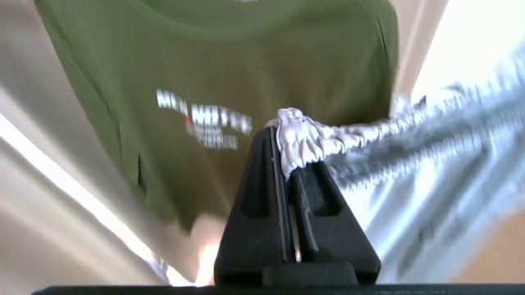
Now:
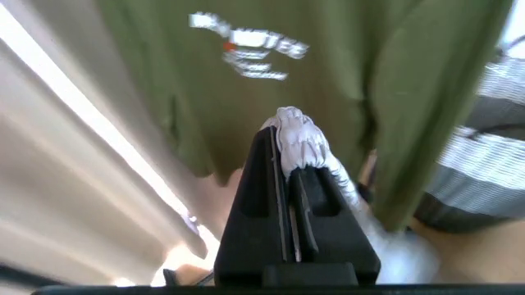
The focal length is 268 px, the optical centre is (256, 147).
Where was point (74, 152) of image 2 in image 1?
[39, 210]
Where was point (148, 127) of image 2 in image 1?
[116, 182]
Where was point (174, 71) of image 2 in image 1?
[141, 138]
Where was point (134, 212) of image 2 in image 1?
[98, 262]
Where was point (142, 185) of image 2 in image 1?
[108, 236]
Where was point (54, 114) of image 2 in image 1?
[22, 178]
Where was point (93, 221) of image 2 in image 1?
[55, 276]
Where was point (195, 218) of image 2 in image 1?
[162, 260]
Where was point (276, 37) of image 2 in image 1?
[229, 118]
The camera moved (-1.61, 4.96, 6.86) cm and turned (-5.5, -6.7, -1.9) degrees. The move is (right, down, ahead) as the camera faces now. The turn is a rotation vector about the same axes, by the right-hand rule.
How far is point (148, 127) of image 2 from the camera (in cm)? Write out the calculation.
Same point in image 1: (116, 182)
Lens distortion: small
Corrected for the turn = (116, 182) rotated by (5.5, 6.7, 1.9) degrees = (154, 151)
Shift in y = 151 - 127 = 24 px
Pixels from centre = 151 - 147 = 4 px
Depth = (focal length · move down - pixels from centre · move ahead) / shift = (268 · 4.96 - 4 · 6.86) / 24 = (1329.28 - 27.44) / 24 = 1301.84 / 24 = 54.2 cm
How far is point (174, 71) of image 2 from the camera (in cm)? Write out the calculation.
Same point in image 1: (141, 138)
Lens distortion: small
Corrected for the turn = (141, 138) rotated by (5.5, 6.7, 1.9) degrees = (176, 110)
Shift in y = 110 - 71 = 39 px
Pixels from centre = 110 - 147 = -37 px
Depth = (focal length · move down - pixels from centre · move ahead) / shift = (268 · 4.96 - (-37) · 6.86) / 39 = (1329.28 - (-253.82)) / 39 = 1583.1 / 39 = 40.6 cm
